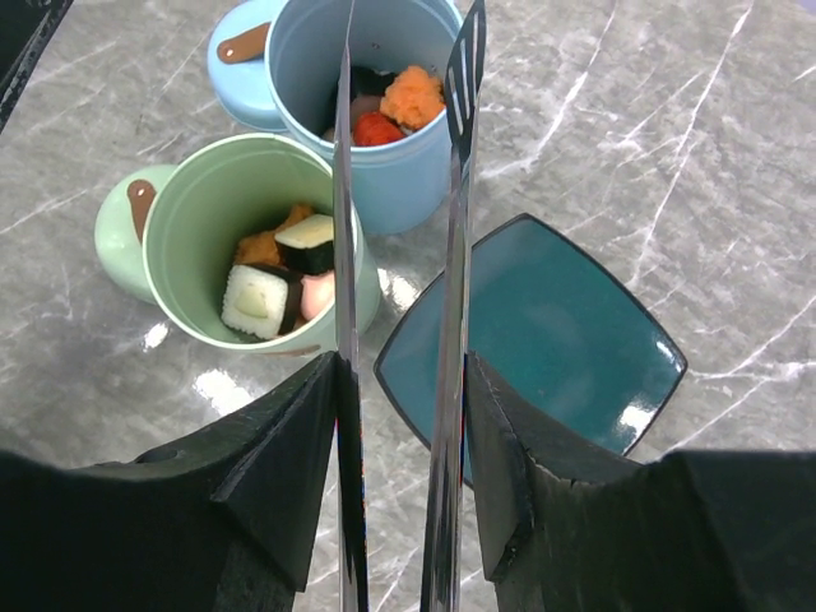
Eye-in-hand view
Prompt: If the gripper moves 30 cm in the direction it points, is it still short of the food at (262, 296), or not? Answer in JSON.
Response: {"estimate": false}

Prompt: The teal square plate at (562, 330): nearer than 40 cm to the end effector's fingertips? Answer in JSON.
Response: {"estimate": true}

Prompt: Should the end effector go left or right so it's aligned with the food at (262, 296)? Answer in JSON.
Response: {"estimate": "left"}

